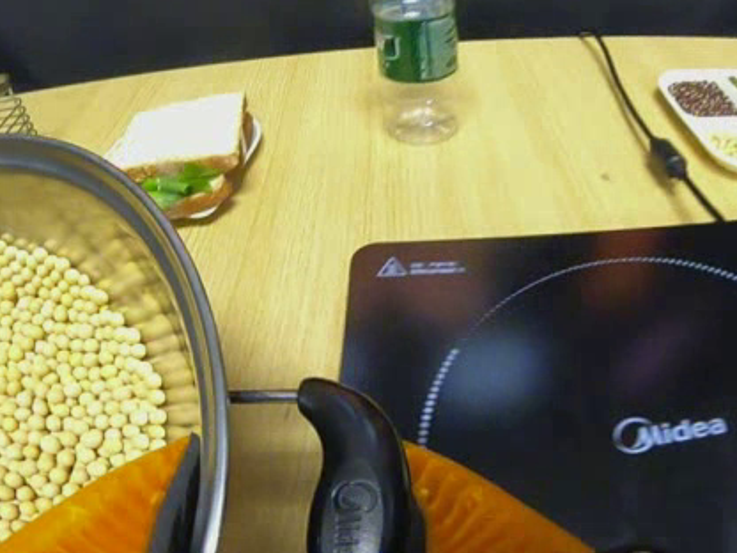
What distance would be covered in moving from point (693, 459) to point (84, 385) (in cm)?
24.3

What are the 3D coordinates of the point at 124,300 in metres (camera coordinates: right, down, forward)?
(-0.091, 0.012, 0.203)

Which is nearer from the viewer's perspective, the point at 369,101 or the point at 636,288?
the point at 636,288

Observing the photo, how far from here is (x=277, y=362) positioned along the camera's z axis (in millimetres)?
329

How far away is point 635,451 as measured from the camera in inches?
8.09

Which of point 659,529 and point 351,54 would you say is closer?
point 659,529

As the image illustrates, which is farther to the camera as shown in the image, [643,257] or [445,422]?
[643,257]

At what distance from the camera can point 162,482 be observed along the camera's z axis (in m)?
0.12

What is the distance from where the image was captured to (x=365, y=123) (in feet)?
1.60

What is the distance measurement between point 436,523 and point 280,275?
0.29 metres

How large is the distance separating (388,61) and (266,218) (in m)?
0.16

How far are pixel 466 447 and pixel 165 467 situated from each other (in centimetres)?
13.7

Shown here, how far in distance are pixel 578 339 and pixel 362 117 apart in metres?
0.33

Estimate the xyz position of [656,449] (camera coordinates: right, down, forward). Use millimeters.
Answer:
(121, 84, 204)

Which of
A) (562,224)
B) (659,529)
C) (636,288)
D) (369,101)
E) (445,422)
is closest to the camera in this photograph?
(659,529)

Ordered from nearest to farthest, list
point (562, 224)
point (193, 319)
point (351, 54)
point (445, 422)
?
1. point (193, 319)
2. point (445, 422)
3. point (562, 224)
4. point (351, 54)

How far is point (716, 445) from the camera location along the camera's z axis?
19.6 centimetres

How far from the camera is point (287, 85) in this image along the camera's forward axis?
55.6 cm

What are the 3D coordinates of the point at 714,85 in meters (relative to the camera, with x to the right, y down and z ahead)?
(0.329, -0.177, 0.424)

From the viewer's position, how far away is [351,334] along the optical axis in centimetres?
27.7

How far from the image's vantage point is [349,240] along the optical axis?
0.39 m

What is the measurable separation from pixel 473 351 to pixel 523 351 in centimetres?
2.3

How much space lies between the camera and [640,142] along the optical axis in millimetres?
417
